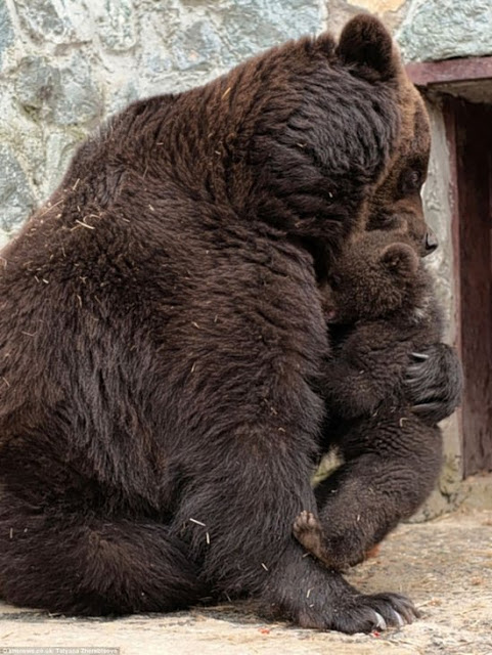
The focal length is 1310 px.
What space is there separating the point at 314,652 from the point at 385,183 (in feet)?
6.59

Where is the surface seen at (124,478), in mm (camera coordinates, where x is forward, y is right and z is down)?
(4621, -429, 531)

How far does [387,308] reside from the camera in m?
4.77

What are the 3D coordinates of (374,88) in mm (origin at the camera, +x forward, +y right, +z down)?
(4941, 485, -899)

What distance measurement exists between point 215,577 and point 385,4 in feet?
11.0

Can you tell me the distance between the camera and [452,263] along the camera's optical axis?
22.8 ft

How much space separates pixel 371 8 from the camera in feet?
21.8

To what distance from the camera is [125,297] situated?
4602 millimetres

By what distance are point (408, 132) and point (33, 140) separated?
2.20 metres

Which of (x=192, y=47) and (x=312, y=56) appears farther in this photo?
(x=192, y=47)

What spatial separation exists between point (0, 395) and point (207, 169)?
1.09m

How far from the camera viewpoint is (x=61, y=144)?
21.7ft

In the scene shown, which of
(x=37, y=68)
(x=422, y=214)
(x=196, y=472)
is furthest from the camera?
(x=37, y=68)

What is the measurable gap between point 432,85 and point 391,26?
1.19 feet

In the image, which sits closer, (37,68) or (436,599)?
(436,599)

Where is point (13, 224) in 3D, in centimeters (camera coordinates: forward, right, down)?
(657, -116, -51)

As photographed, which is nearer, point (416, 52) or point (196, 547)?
point (196, 547)

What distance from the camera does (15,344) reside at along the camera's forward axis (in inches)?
183

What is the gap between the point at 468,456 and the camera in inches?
286

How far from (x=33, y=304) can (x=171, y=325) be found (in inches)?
20.4

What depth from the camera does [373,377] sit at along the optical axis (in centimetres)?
474

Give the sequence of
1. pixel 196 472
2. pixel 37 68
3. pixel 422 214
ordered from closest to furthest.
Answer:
1. pixel 196 472
2. pixel 422 214
3. pixel 37 68

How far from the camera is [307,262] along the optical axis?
4.72 metres
